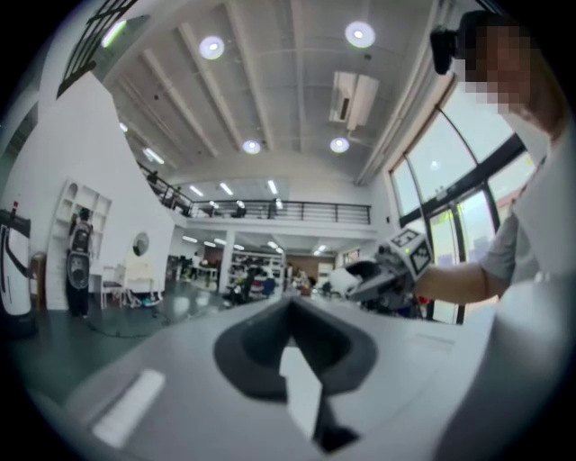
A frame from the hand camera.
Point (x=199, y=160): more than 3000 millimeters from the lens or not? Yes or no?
Yes
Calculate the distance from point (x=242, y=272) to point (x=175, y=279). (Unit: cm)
Looks like 395.0 centimeters.
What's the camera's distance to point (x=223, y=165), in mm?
Somewhere near 5712 millimeters.
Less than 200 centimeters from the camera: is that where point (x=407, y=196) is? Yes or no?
No
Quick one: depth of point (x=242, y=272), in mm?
Close to 4524 millimeters.
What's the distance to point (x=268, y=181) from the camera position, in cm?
It's 691.9 centimeters away.
